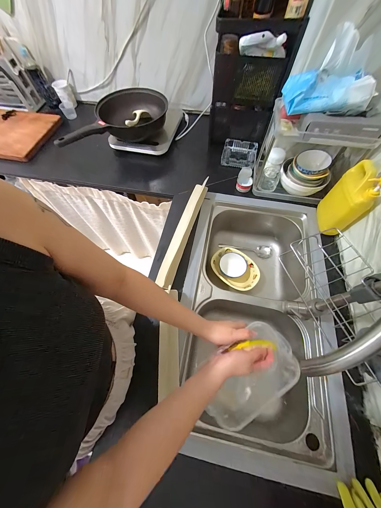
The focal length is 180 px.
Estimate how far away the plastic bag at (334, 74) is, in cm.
47.2
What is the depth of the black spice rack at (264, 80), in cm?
72.6
